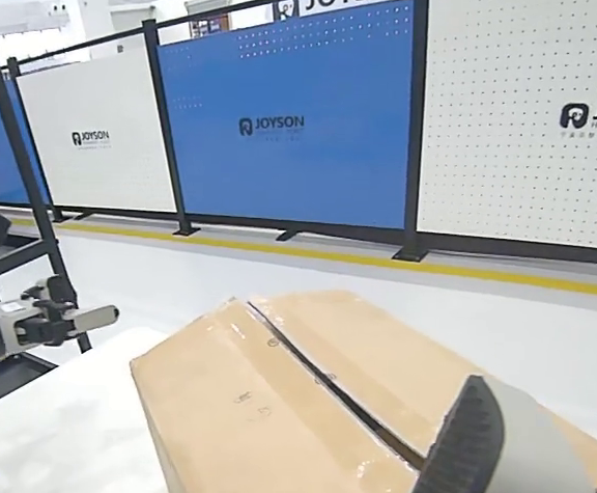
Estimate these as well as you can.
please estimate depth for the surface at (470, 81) 7.4 feet.
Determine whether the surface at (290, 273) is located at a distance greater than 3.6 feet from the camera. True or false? True.
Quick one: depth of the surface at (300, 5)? 8.2 feet.
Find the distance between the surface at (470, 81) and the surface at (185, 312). 4.9 feet.
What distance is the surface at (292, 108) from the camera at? 8.5 feet.
